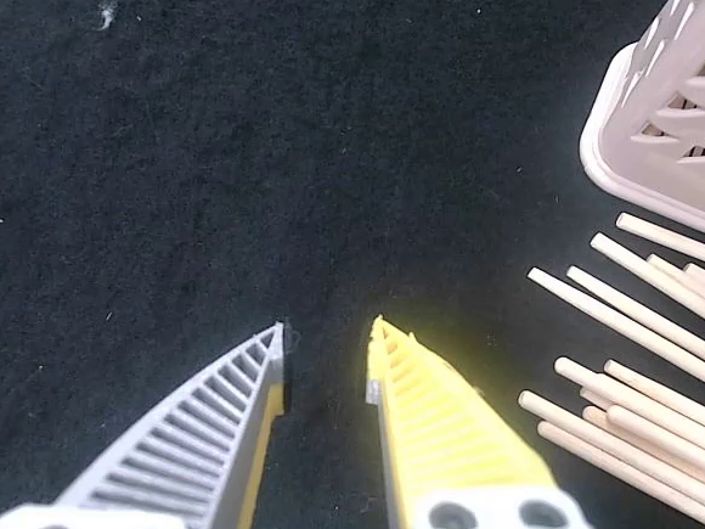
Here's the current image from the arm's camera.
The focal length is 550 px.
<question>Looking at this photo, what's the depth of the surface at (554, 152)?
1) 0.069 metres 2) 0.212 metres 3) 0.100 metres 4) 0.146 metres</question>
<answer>2</answer>
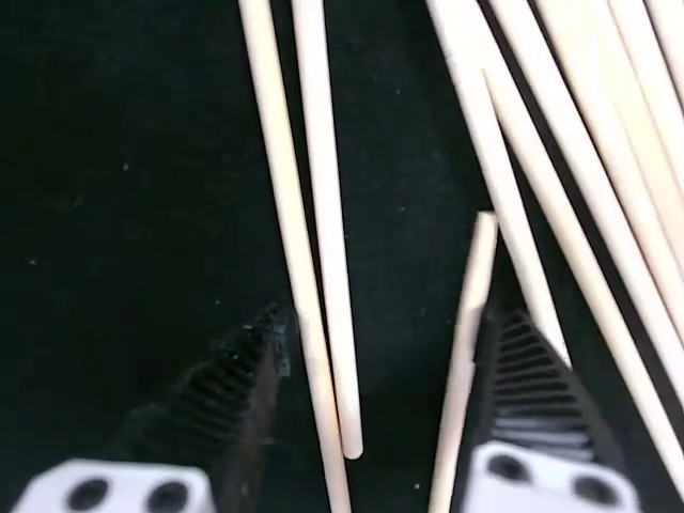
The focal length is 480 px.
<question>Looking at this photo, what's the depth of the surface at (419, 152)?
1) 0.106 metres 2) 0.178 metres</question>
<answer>1</answer>
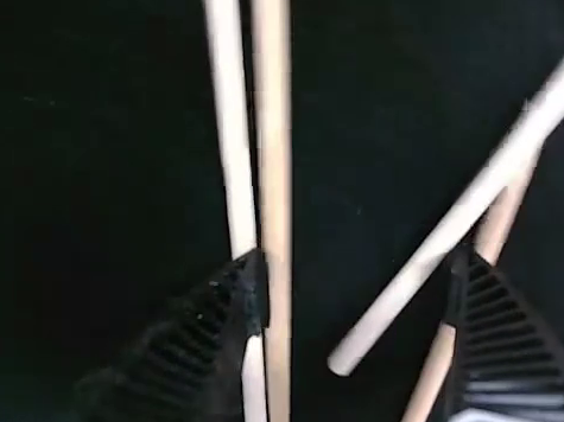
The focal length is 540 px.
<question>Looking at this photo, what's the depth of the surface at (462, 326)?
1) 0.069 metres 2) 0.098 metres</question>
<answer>2</answer>
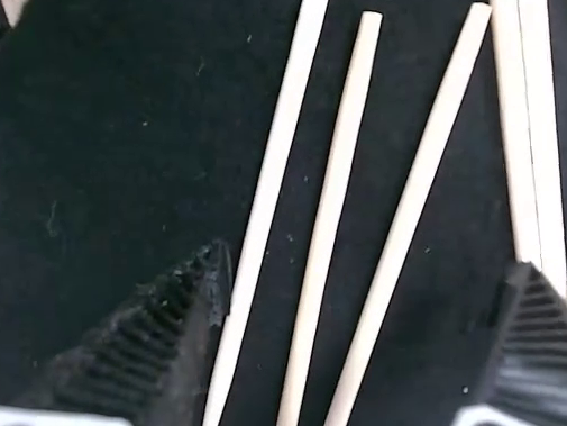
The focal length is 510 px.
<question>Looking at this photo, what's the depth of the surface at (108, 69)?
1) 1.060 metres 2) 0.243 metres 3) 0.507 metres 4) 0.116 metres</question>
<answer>4</answer>
